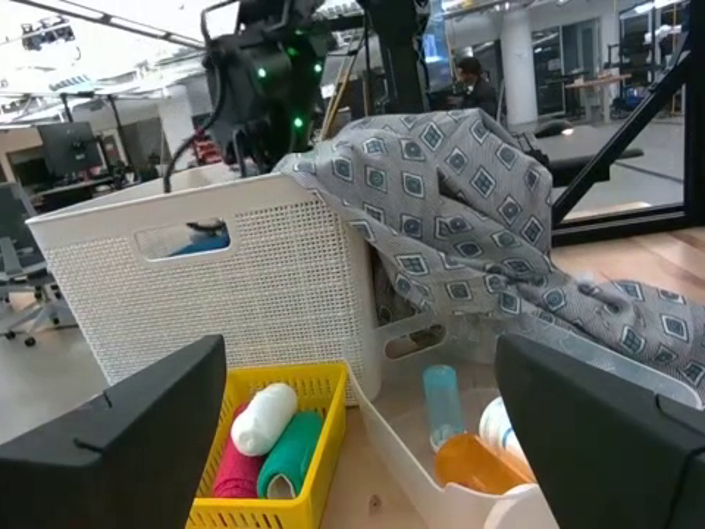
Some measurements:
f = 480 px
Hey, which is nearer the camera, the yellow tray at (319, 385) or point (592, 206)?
The yellow tray at (319, 385)
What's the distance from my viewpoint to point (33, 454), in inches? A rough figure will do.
2 inches
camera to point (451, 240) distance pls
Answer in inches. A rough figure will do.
15 inches
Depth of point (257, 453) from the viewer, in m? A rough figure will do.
0.32 meters
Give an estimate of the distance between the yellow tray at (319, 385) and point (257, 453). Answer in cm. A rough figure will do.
9 centimeters
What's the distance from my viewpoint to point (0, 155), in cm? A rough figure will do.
469 centimeters
